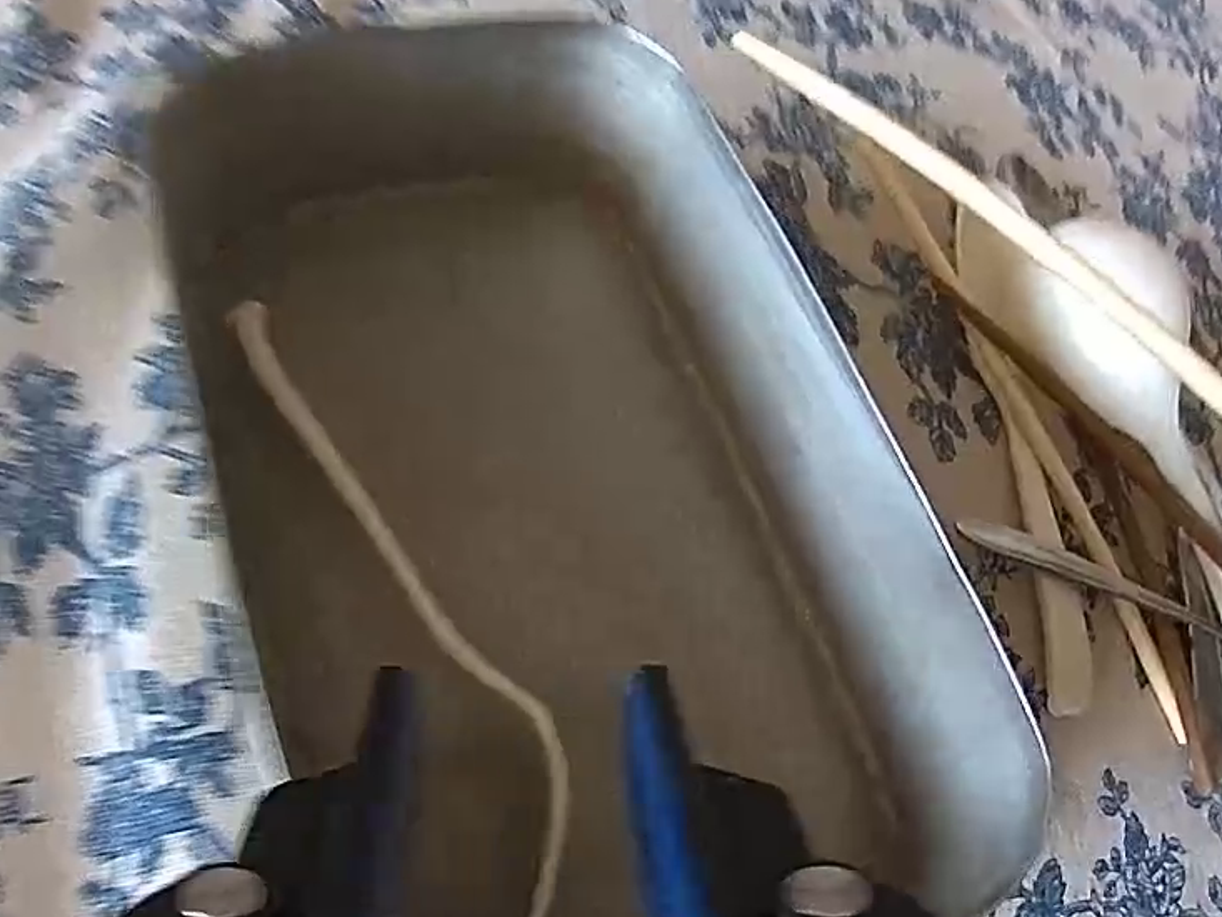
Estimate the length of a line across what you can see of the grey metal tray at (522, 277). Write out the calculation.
Real size: about 13.2 cm
Edges: (253, 636), (874, 406)
Apparent size = sqrt((874 - 253)^2 + (636 - 406)^2) = 662 px
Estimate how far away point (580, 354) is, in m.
0.247
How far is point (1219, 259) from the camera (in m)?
0.325
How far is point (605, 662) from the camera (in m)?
0.211
